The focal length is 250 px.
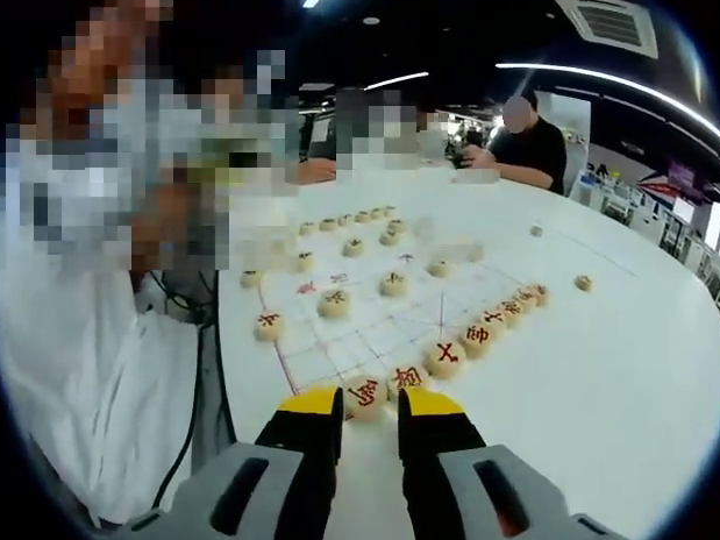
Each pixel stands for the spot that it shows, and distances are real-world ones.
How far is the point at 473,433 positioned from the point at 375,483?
0.212ft

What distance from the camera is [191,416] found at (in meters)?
0.179

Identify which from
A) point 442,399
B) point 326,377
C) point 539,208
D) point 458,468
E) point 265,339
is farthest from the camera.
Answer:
point 539,208

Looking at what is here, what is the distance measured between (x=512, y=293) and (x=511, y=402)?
0.425ft

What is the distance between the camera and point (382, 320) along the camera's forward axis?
19.5cm

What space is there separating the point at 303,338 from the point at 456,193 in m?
0.550

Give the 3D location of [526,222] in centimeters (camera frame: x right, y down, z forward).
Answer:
(33.5, -9.7, 40.7)

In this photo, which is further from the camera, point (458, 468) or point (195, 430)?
point (195, 430)

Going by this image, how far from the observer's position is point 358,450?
0.347 feet

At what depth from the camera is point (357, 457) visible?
4.01 inches

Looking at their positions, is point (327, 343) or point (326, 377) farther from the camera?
point (327, 343)

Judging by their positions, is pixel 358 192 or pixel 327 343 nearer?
pixel 327 343

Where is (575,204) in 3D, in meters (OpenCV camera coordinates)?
(0.825, -0.259, 0.647)

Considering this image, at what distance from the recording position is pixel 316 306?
0.213 m

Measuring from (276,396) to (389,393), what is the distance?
71 millimetres

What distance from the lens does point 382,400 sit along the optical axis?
0.407 feet

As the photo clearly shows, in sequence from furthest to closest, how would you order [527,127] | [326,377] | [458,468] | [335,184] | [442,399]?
[527,127] > [335,184] > [326,377] > [442,399] > [458,468]

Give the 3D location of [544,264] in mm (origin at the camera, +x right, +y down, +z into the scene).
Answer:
(251, -8, 265)

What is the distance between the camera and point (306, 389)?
0.142 meters

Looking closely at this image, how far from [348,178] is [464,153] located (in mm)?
593

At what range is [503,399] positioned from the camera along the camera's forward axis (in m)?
0.122

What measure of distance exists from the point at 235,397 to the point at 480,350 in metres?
0.172

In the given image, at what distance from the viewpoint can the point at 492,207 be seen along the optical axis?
0.481 m
